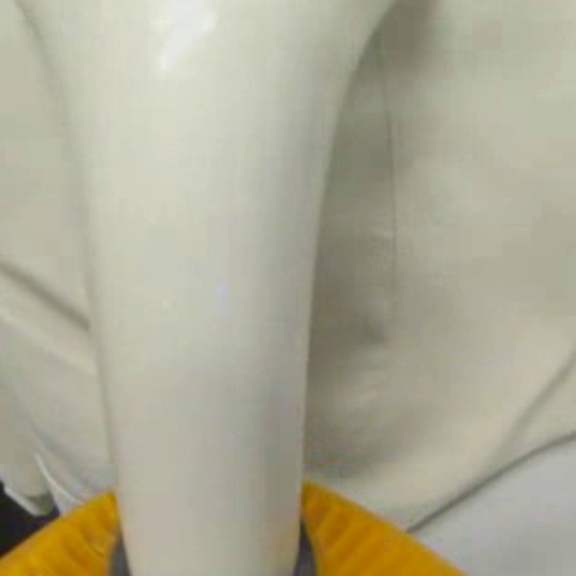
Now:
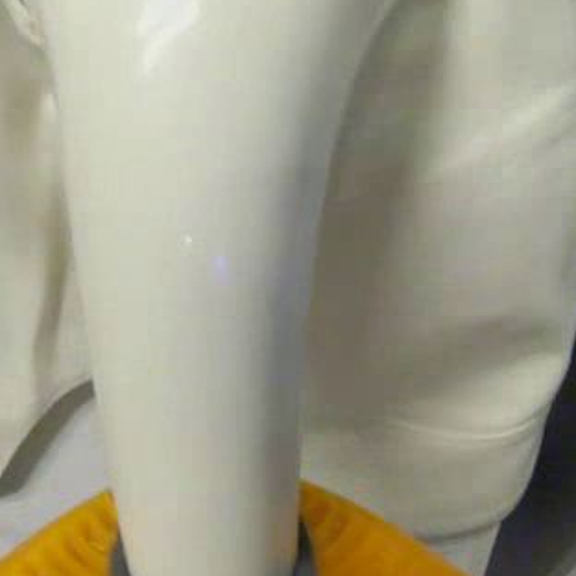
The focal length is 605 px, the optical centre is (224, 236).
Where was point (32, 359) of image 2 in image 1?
[494, 430]
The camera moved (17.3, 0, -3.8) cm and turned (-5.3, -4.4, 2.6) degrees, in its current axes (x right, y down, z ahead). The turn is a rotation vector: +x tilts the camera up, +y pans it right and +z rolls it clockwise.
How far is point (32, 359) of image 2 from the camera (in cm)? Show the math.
In image 1: (494, 430)
Lens distortion: too large to triangulate
Depth by eye ≈ 20.9 cm
